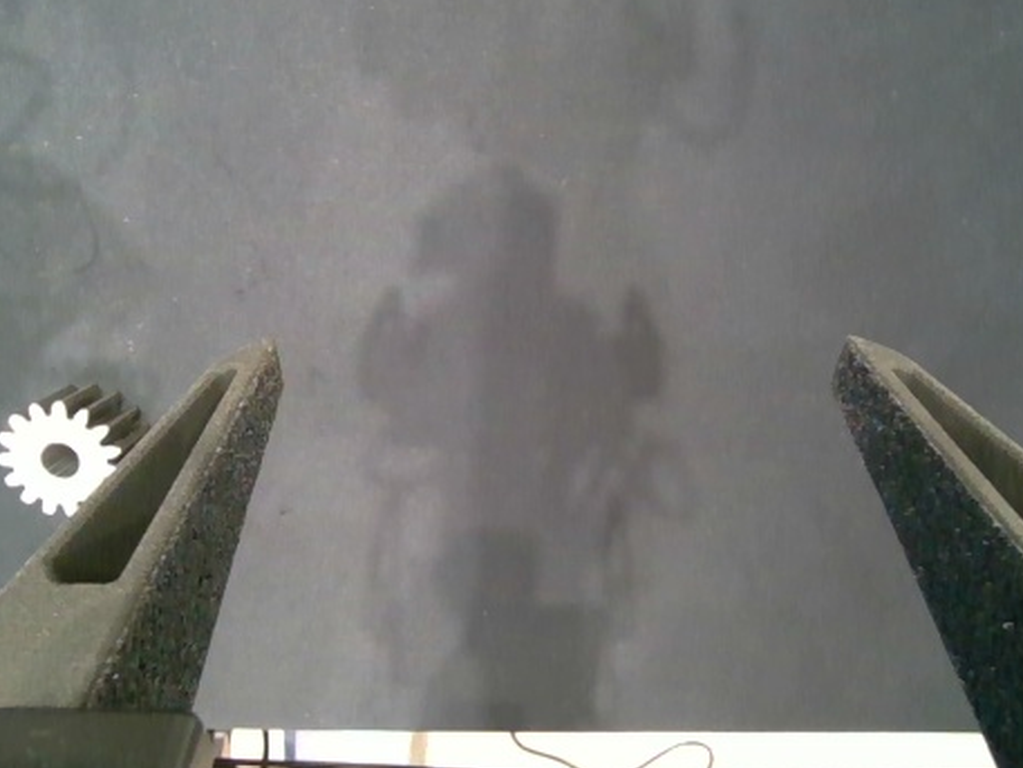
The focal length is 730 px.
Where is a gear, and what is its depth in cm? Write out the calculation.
Position in the image: (66, 442)
Endpoints: (20, 488), (106, 397)
Span in pixels = √((106 - 20)² + (488 - 397)²) = 125 px
Actual span ≈ 5.1 cm
Depth = focal length × actual span / span in pixels = 730 × 5.1 / 125 = 29.8 cm
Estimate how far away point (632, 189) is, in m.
0.306
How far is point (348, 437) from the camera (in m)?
0.330
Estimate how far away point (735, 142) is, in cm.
30.2
